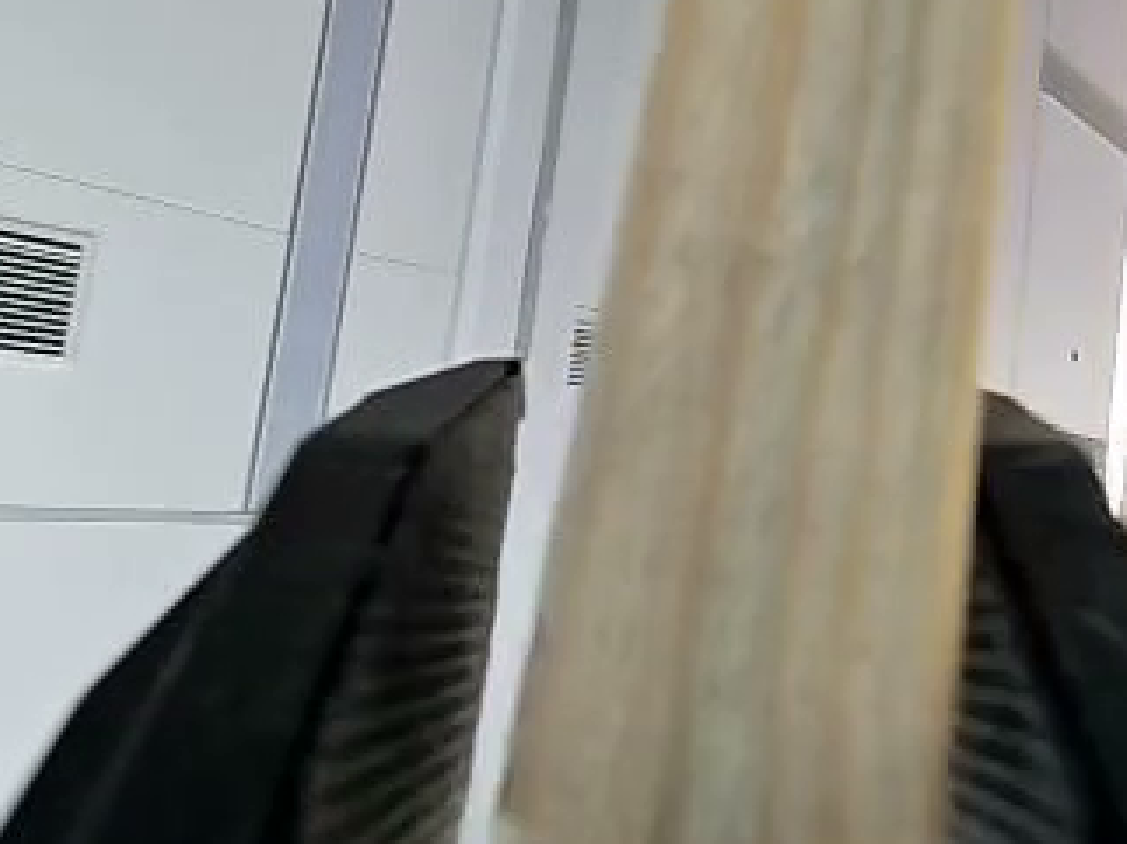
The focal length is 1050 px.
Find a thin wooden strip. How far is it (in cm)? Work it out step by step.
Pixel: (740, 684)
Edge pixels: (608, 308), (978, 366)
Apparent size = √((978 − 608)² + (366 − 308)²) = 375 px
Real size ≈ 2.5 cm
Depth = focal length × real size / apparent size = 1050 × 2.5 / 375 = 7.0 cm
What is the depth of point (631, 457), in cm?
6.9
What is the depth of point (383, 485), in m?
0.069
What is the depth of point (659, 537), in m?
0.067
